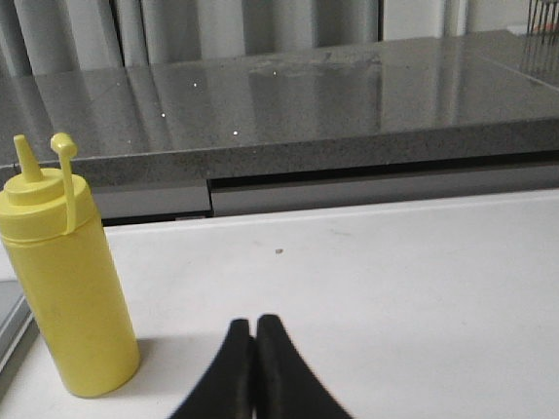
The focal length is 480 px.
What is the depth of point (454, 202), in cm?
58.1
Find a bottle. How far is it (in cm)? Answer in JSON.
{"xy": [46, 214], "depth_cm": 29.6}
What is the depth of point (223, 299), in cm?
46.4
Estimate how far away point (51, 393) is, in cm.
38.0
